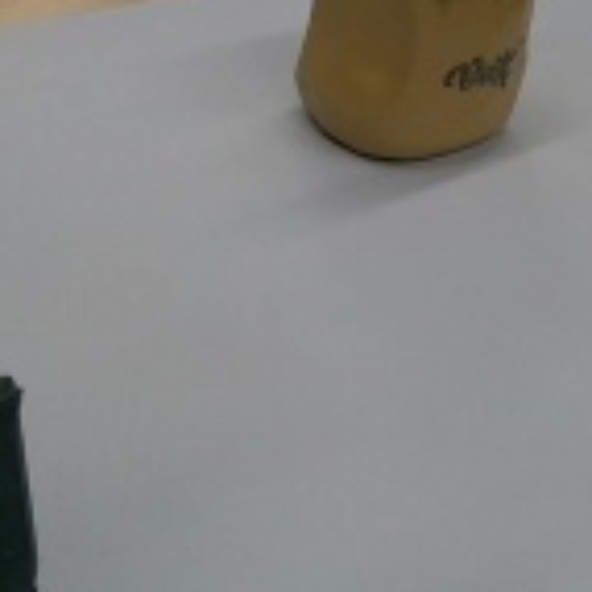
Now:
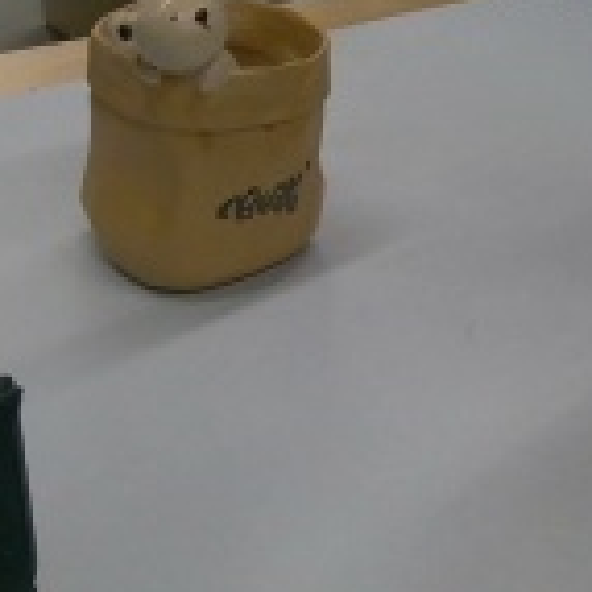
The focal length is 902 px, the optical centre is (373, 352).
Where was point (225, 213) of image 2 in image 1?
[450, 80]
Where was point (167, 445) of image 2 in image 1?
[416, 283]
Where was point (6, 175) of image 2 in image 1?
[205, 62]
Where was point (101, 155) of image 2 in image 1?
[330, 24]
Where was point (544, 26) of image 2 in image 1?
out of view
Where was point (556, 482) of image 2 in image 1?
out of view
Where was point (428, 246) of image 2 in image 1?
out of view
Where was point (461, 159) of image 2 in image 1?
out of view
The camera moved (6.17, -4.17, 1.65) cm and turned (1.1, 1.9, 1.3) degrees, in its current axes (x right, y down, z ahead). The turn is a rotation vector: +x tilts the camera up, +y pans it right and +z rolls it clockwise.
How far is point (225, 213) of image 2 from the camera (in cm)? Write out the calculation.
Match in image 1: (450, 80)
Lens distortion: small
Without the rotation = (450, 80) rotated by (-1.1, -1.9, -1.3) degrees = (414, 98)
Parallax in x = 414 − 225 = 189 px
Pixels from centre = 414 − 373 = 41 px
Depth = (focal length × move right − pixels from centre × move ahead) / parallax = (902 × 6.17 − 41 × 1.65) / 189 = (5565.34 − 67.65) / 189 = 5497.69 / 189 = 29.1 cm
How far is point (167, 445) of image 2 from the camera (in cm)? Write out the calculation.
Match in image 1: (416, 283)
Lens distortion: small
Without the rotation = (416, 283) rotated by (-1.1, -1.9, -1.3) degrees = (385, 300)
Parallax in x = 385 − 167 = 218 px
Pixels from centre = 385 − 373 = 12 px
Depth = (focal length × move right − pixels from centre × move ahead) / parallax = (902 × 6.17 − 12 × 1.65) / 218 = (5565.34 − 19.8) / 218 = 5545.54 / 218 = 25.4 cm
